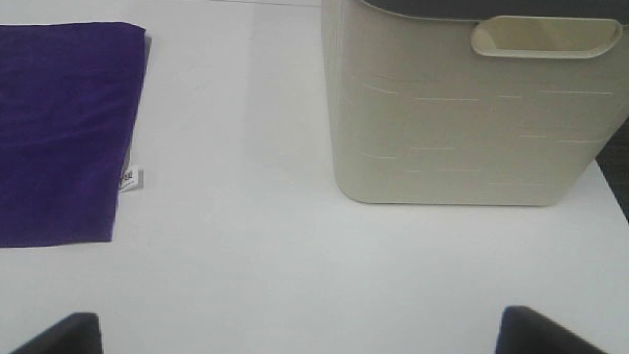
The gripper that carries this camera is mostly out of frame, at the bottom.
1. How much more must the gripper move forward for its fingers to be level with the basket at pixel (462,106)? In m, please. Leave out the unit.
0.259
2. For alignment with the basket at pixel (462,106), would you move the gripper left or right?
right
